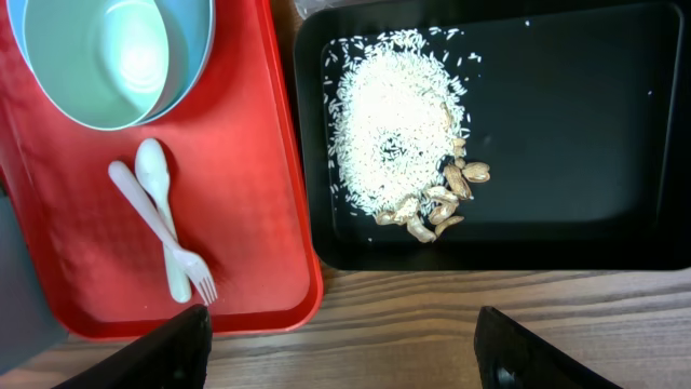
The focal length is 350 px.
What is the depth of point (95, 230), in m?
0.35
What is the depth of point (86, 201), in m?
0.34
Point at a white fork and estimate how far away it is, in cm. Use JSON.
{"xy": [192, 265], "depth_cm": 32.5}
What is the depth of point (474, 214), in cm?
28.1
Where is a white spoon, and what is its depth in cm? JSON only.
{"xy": [149, 162], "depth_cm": 31.3}
